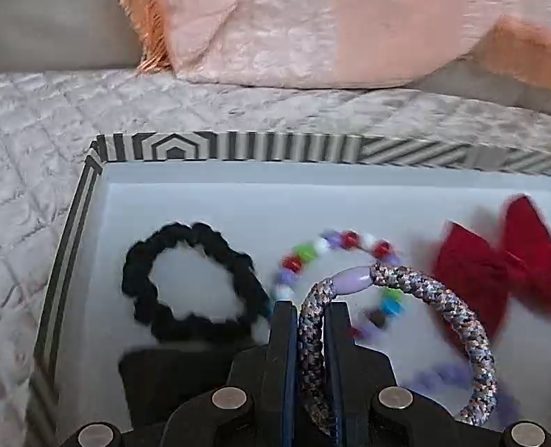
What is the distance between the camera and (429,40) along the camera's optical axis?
0.305 meters

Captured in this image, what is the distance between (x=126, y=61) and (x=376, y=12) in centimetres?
22.2

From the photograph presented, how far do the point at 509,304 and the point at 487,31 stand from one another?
0.225m

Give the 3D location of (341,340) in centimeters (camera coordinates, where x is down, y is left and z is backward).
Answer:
(2.8, -1.5, -10.0)

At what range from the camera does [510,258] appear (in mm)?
202

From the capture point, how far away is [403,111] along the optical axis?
12.86 inches

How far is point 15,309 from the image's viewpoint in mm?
182

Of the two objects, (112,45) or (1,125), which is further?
(112,45)

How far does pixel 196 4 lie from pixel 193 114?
0.296 ft

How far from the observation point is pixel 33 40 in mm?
344

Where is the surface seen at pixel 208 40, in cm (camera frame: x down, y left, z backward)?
(-14.4, 5.5, -31.6)

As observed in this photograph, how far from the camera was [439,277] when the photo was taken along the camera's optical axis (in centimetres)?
20.1

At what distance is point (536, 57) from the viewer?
310 millimetres

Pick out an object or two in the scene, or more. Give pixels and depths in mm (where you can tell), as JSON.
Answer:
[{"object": "braided multicolour bracelet", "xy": [452, 316]}, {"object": "red bow", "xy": [519, 271], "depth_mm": 199}, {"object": "beaded bracelet", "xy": [348, 241]}, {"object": "black scrunchie", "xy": [190, 282], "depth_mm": 199}, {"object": "white tray", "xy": [89, 205], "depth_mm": 200}]

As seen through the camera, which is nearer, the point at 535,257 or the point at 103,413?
the point at 103,413

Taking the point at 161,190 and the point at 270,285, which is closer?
the point at 270,285

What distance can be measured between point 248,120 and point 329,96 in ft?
0.244

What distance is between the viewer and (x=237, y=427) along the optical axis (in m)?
0.078
